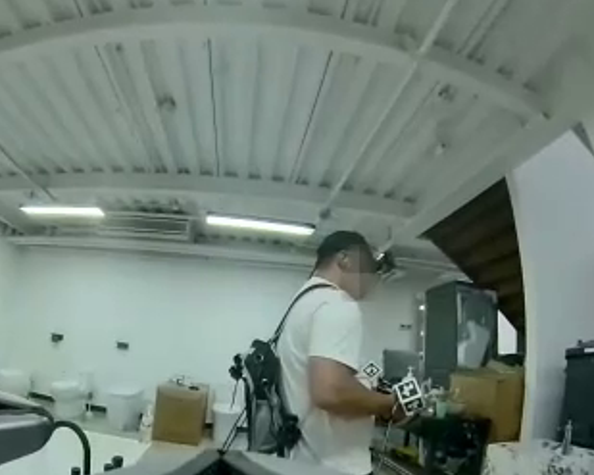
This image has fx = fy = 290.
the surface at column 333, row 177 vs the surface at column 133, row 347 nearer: surface at column 333, row 177
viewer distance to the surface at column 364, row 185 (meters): 3.05
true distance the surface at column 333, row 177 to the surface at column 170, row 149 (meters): 1.56
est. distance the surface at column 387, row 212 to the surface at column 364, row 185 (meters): 0.37
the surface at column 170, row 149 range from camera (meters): 2.52
